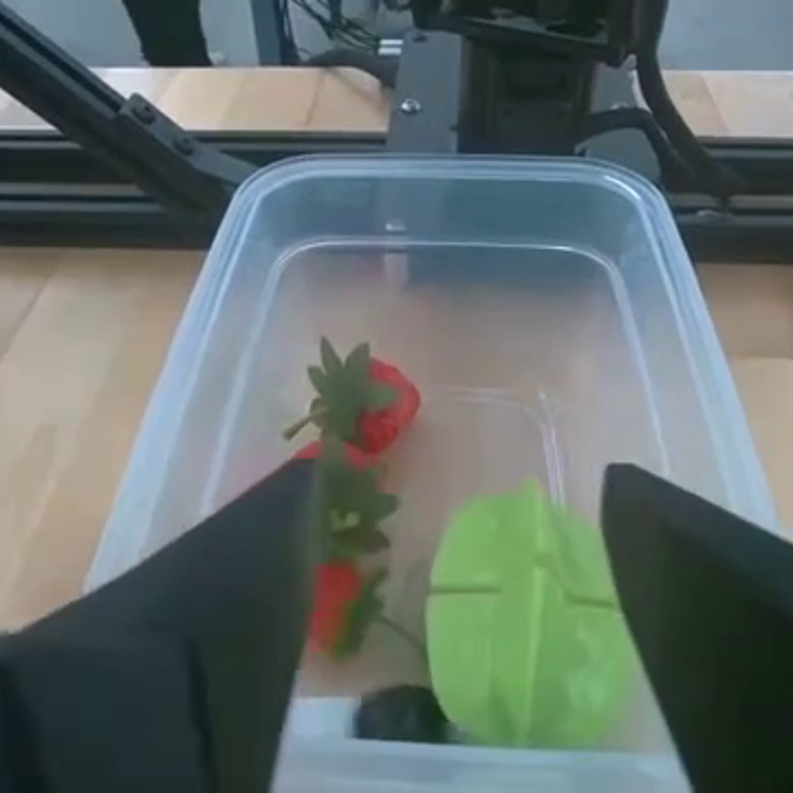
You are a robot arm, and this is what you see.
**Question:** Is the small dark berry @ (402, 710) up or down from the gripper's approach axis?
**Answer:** down

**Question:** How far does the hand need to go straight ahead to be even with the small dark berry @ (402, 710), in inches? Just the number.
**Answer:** 1.5

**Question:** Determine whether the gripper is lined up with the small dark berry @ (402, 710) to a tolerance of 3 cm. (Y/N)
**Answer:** N

